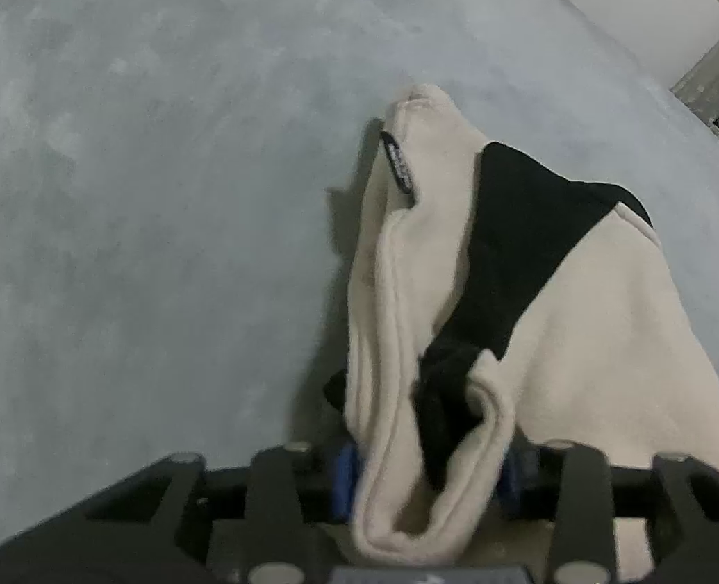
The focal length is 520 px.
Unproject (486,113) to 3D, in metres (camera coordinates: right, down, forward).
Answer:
(0.091, -0.132, 0.355)

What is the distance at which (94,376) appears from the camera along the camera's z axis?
0.13m

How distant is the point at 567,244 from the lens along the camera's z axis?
19.9cm

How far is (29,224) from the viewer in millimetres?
141

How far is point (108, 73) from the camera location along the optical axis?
0.627 feet

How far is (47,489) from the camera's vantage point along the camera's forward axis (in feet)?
0.35

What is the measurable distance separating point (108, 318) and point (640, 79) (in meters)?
1.10

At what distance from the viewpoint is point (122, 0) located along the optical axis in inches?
8.76

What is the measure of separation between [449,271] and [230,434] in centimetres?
8.9

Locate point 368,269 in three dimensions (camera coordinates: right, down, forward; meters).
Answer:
(0.003, -0.007, 0.169)

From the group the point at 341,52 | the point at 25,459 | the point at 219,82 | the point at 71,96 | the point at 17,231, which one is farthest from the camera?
the point at 341,52

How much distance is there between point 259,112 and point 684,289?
352 millimetres

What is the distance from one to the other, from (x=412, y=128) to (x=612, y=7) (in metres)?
2.33

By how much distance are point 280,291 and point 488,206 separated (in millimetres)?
86

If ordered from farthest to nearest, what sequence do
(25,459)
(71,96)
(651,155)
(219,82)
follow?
(651,155) → (219,82) → (71,96) → (25,459)

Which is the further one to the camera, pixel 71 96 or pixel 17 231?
pixel 71 96

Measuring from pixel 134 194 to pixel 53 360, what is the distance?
0.07m

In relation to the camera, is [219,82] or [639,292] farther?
[219,82]

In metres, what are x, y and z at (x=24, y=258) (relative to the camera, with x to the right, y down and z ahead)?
(-0.104, -0.010, 0.134)

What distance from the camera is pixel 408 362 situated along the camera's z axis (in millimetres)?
138

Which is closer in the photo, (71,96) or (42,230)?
(42,230)

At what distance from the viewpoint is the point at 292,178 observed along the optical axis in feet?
0.69

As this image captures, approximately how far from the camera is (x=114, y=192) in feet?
0.54
